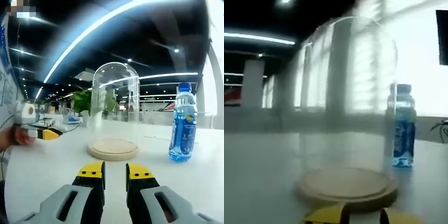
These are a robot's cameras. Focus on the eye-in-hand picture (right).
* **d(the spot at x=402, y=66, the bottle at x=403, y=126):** 1.413 metres.
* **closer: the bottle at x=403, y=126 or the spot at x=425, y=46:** The bottle at x=403, y=126.
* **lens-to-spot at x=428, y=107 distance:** 1.380 metres.
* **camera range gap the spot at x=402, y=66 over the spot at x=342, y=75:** 1.429 metres.
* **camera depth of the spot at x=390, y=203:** 0.232 metres.
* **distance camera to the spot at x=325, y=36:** 0.231 metres.
